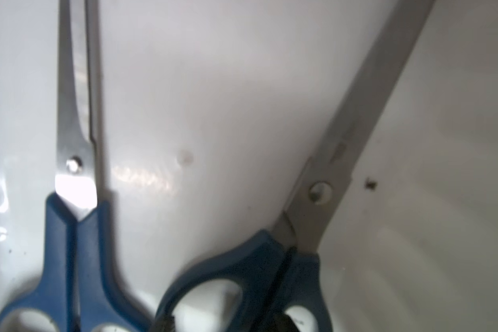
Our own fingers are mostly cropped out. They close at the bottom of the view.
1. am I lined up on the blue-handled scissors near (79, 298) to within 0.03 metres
No.
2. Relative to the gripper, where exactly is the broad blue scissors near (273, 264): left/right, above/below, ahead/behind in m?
right by 0.019, up by 0.020, forward by 0.009
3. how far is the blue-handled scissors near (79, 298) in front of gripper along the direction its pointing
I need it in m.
0.010
